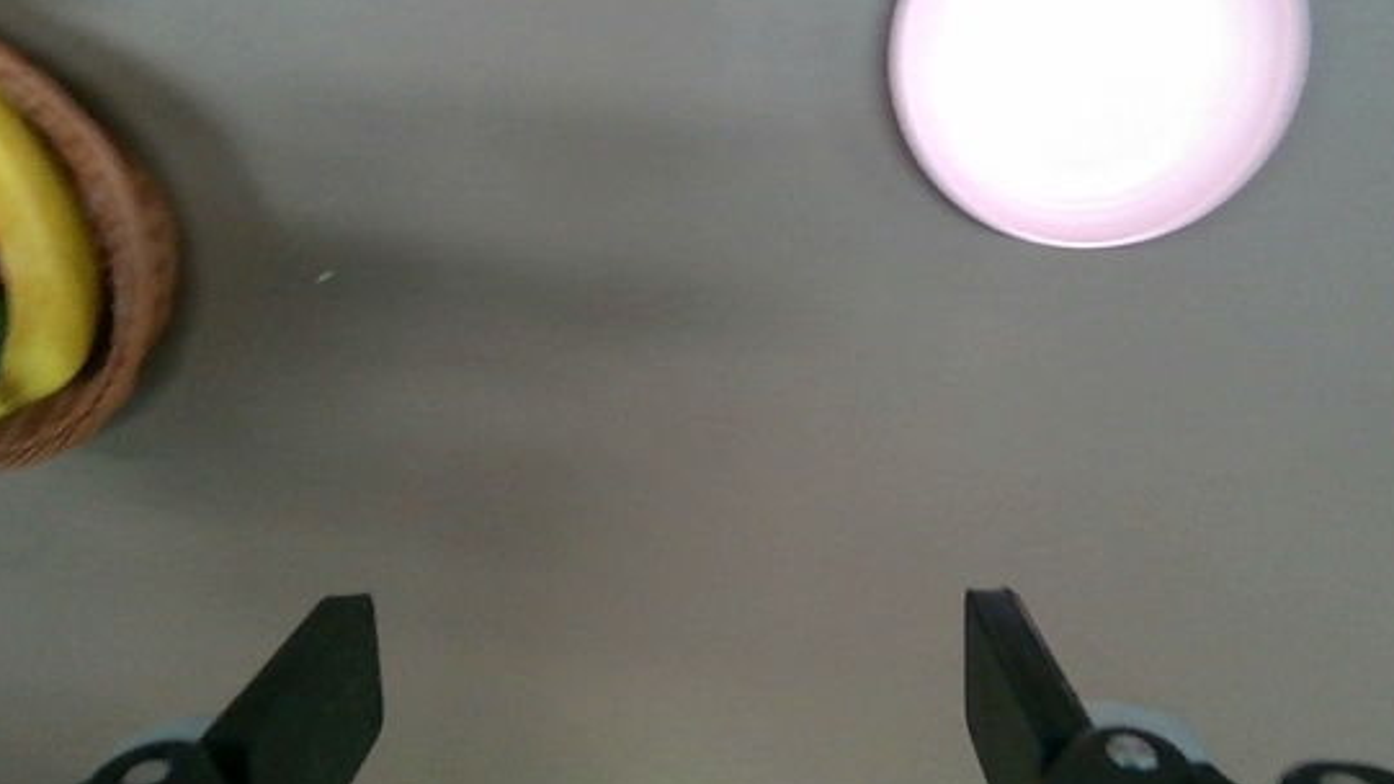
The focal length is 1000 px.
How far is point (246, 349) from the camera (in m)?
0.60
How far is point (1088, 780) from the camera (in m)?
0.10
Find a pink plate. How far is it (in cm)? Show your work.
Location: (1101, 24)
Edge pixels: (890, 46), (1307, 46)
Size in the image = 1307 - 890 = 417 px
Real size: about 21.0 cm
Depth = focal length * real size / size in the image = 1000 * 21.0 / 417 = 50.4 cm
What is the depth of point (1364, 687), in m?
0.58
